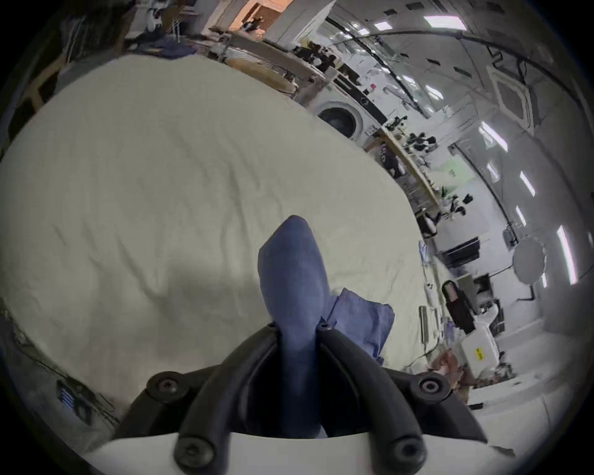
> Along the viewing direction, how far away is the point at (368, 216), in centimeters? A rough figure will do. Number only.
58
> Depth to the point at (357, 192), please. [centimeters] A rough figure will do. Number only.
61
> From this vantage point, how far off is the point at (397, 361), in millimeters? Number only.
381
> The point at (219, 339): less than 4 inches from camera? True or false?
False.
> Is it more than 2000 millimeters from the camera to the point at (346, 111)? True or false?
False.
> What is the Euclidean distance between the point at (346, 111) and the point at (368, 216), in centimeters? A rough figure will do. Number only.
108
